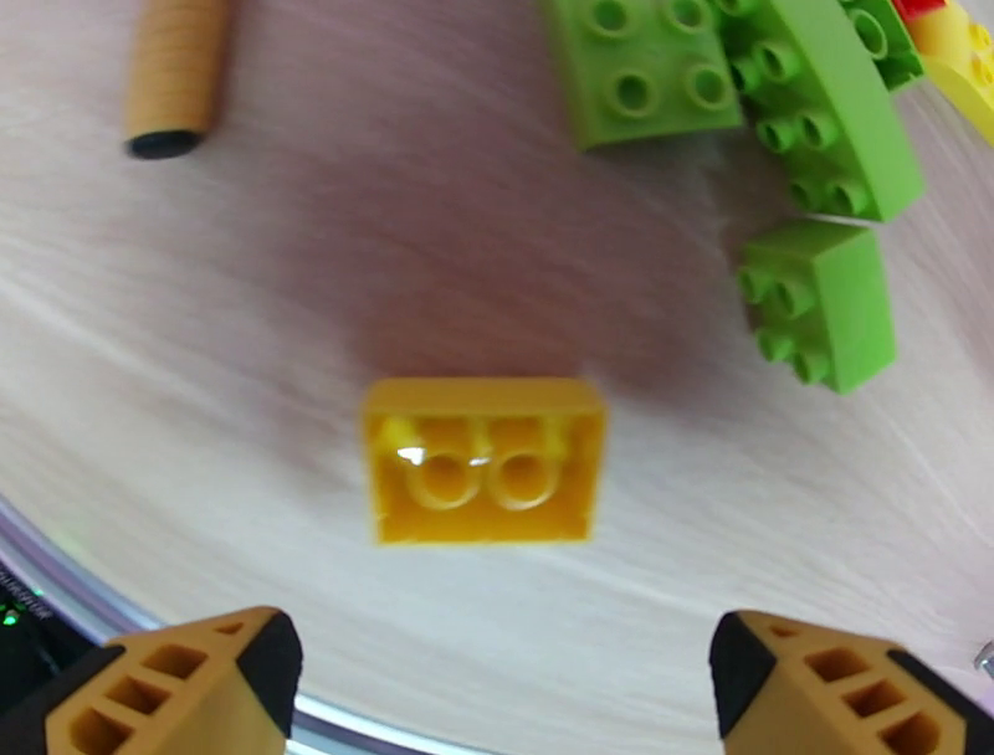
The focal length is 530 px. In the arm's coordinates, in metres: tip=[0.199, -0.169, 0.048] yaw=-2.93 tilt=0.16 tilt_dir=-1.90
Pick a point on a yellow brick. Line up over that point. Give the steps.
Yellow brick: at (485, 462)
Going straight down, the gripper lands at: (493, 519)
Error right in the picture ≈ -0.003 m
Error up in the picture ≈ 0.027 m
Picture right, in the arm's axes = (cos(yaw), sin(yaw)) = (cos(-2.93), sin(-2.93)) = (-0.978, -0.210)
Picture up, in the arm's axes = (-sin(yaw), cos(yaw)) = (0.210, -0.978)
Move = error right * picture right + error up * picture up = -0.003 * (-0.978, -0.210) + 0.027 * (0.210, -0.978) = (0.009, -0.026) m
Target = tip + move = (0.199, -0.169) + (0.009, -0.026) = (0.208, -0.195) m
Length of the move = sqrt(0.009^2 + (-0.026)^2) = 0.028 m
Lined up before the move (within 0.02 m)? 0.028 >= 0.02, so no
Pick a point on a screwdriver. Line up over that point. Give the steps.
Screwdriver: at (174, 75)
Going straight down, the gripper lands at: (493, 519)
Error right in the picture ≈ -0.066 m
Error up in the picture ≈ 0.110 m
Picture right, in the arm's axes = (cos(yaw), sin(yaw)) = (cos(-2.93), sin(-2.93)) = (-0.978, -0.210)
Picture up, in the arm's axes = (-sin(yaw), cos(yaw)) = (0.210, -0.978)
Move = error right * picture right + error up * picture up = -0.066 * (-0.978, -0.210) + 0.110 * (0.210, -0.978) = (0.088, -0.094) m
Target = tip + move = (0.199, -0.169) + (0.088, -0.094) = (0.287, -0.263) m
Length of the move = sqrt(0.088^2 + (-0.094)^2) = 0.129 m
Lined up before the move (within 0.02 m)? 0.129 >= 0.02, so no
